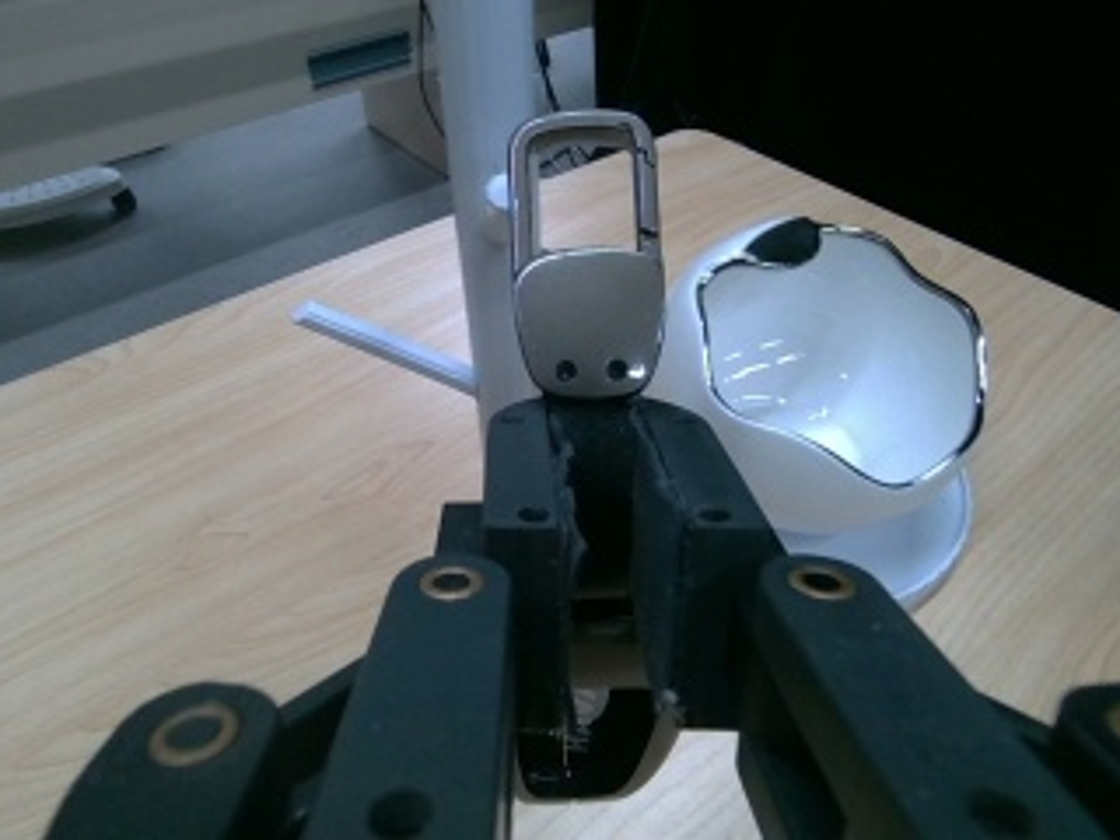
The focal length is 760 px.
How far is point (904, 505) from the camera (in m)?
0.28
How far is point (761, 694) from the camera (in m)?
0.08
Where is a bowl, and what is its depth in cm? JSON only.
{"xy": [820, 358], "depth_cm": 35.9}
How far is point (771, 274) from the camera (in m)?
0.34
